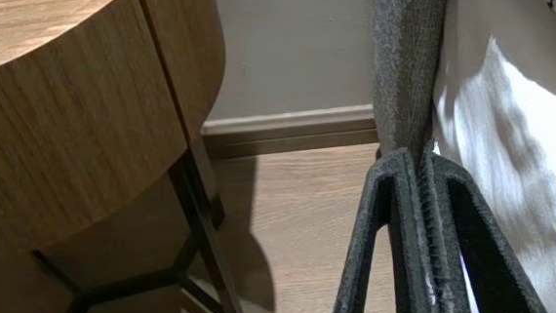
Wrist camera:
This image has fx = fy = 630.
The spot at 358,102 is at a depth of 101.7 centimeters.
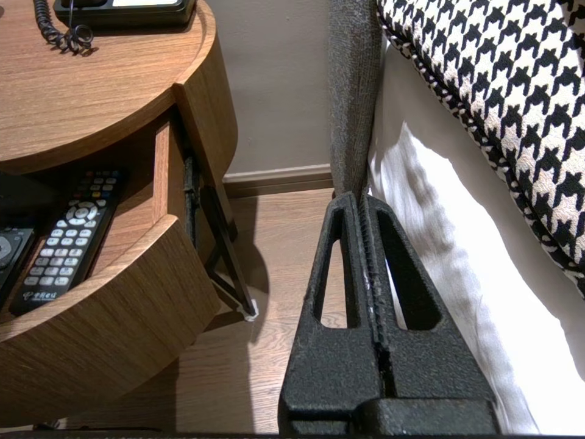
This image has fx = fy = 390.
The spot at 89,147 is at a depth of 37.2 centimeters.
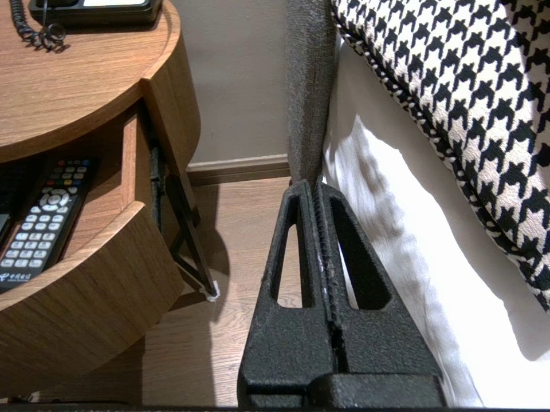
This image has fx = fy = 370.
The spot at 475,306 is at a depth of 25.3 centimeters.
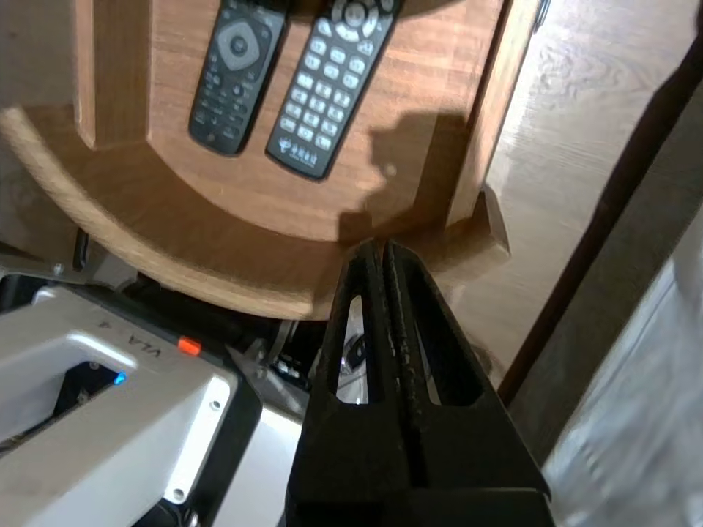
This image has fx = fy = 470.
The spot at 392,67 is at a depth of 32.5 centimeters.
